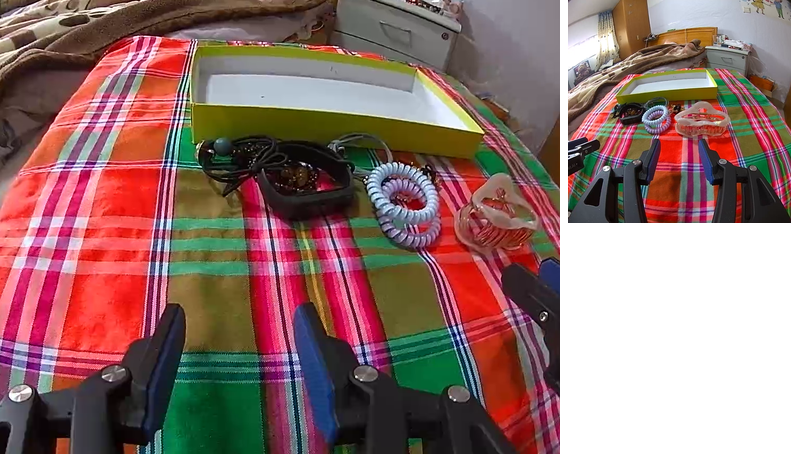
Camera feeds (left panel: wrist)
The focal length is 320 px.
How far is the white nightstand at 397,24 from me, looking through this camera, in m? Its depth is about 0.801 meters.
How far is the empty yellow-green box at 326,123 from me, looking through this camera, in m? Its depth is about 0.238 meters.
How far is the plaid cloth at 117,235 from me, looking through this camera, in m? Its depth is about 0.166 meters.
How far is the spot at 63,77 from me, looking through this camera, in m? Its depth is about 0.372 meters.
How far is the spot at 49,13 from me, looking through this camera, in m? Its depth is about 0.670 meters.
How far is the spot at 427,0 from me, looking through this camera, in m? Its depth is about 0.811 meters.
